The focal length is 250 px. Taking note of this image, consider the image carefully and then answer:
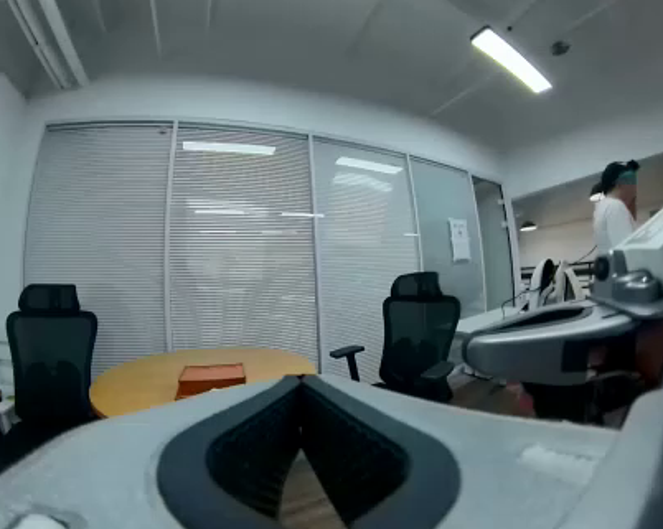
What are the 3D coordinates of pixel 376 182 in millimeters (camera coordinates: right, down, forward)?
(446, -794, 2323)

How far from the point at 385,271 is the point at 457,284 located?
42.28 inches

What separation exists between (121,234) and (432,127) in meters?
3.46

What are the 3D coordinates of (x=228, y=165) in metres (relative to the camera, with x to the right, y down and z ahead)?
(-0.778, -0.758, 1.710)

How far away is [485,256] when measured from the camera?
314.8cm

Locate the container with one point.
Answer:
(211,374)

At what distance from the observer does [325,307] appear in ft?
6.47

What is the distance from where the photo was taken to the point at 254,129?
1814 mm

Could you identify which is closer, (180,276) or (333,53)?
(180,276)

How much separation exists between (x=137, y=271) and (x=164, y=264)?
19.0cm

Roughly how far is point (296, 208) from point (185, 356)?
1.32 m

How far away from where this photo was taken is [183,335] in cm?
149.0

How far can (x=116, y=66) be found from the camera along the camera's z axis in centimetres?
128.0

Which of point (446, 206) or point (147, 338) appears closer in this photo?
point (147, 338)

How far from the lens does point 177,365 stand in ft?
3.55

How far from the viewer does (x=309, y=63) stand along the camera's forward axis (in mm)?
2093

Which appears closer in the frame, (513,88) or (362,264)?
(362,264)

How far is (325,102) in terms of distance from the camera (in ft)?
7.05
